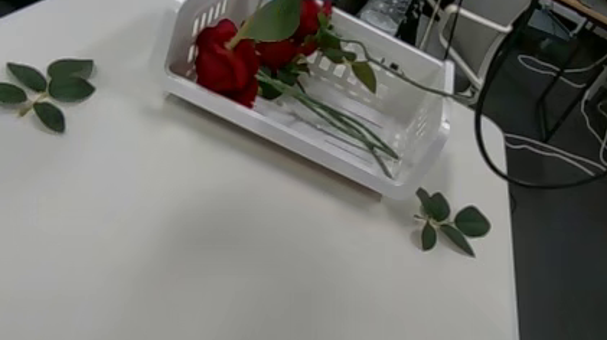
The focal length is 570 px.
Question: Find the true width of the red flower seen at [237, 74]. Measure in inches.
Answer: Roughly 3.0 in.

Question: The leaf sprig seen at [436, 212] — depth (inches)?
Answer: 29.8 in from the camera.

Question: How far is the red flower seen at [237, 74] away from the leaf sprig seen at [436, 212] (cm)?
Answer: Roughly 31.3 cm.

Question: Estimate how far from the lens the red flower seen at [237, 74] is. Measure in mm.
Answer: Close to 697 mm.

